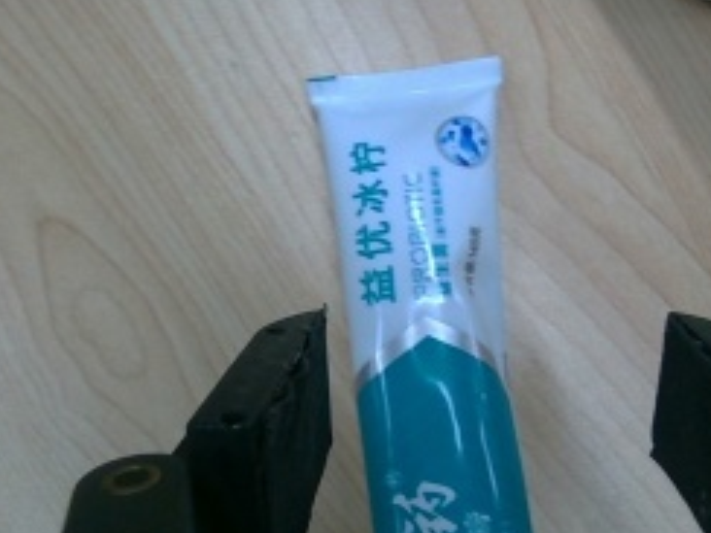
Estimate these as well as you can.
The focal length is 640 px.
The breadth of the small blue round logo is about 0.012 m.
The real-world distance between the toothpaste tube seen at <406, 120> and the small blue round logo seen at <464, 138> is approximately 0.014 m.
